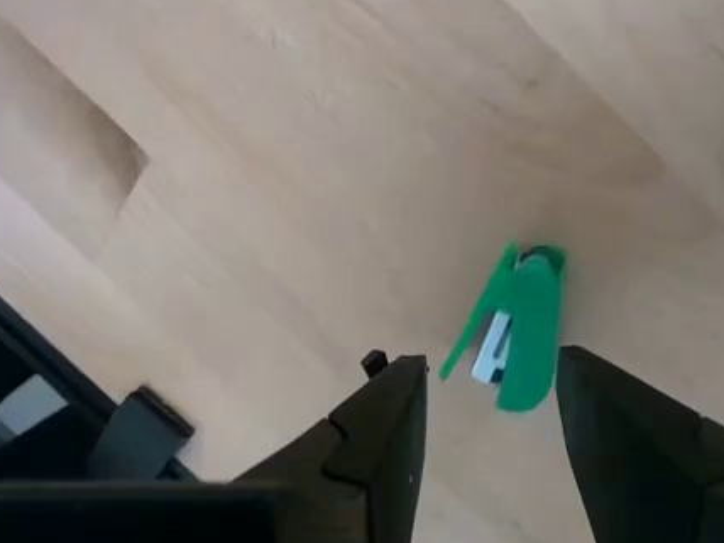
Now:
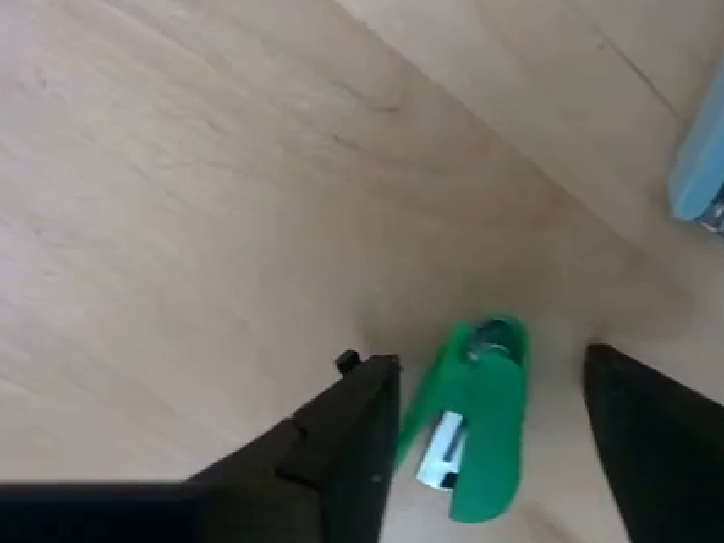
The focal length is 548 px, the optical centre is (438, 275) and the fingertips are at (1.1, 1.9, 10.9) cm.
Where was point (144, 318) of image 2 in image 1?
[306, 228]
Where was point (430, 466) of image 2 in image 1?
[482, 362]
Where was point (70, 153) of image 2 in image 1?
[280, 96]
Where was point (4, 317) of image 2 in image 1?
[200, 219]
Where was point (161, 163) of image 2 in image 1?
[346, 110]
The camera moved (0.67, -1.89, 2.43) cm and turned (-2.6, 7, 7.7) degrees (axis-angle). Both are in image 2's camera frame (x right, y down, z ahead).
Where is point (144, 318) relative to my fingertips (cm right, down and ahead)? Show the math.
Match in image 1: (306, 228)
Lens distortion: small
Without the rotation = (306, 228) rotated by (2.6, -7, -7.7) degrees = (225, 224)
Parallax in y = 224 - 318 = -94 px
Pixels from centre = 224 - 275 = -51 px
Depth = (focal length × move down - pixels from centre × move ahead) / parallax = (548 × (-1.89) - (-51) × 2.43) / (-94) = (-1035.72 - (-123.93)) / (-94) = -911.79 / (-94) = 9.7 cm
Right of the camera = (x - centre x) × depth / focal length = (144 - 438) × 9.7 / 548 = -5.2 cm
Down from the camera = (y - centre y) × depth / focal length = (318 - 275) × 9.7 / 548 = 0.8 cm
Offset = (right, down, depth) - fingertips = (-5.2, 0.8, 9.7) - (1.1, 1.9, 10.9) = (-6.3, -1.1, -1.2) cm
Between the fingers? no
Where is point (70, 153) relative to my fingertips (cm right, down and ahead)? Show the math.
Match in image 1: (280, 96)
Lens distortion: small
Without the rotation = (280, 96) rotated by (2.6, -7, -7.7) degrees = (175, 88)
Parallax in x = 175 - 70 = 105 px
Pixels from centre = 175 - 438 = -263 px
Depth = (focal length × move right - pixels from centre × move ahead) / parallax = (548 × 0.67 - (-263) × 2.43) / 105 = (367.16 - (-639.09)) / 105 = 1006.25 / 105 = 9.6 cm
Right of the camera ≈ -6.6 cm
Down from the camera ≈ -2.2 cm
Offset = (right, down, depth) - fingertips = (-6.6, -2.2, 9.6) - (1.1, 1.9, 10.9) = (-7.7, -4.1, -1.3) cm
Between the fingers? no
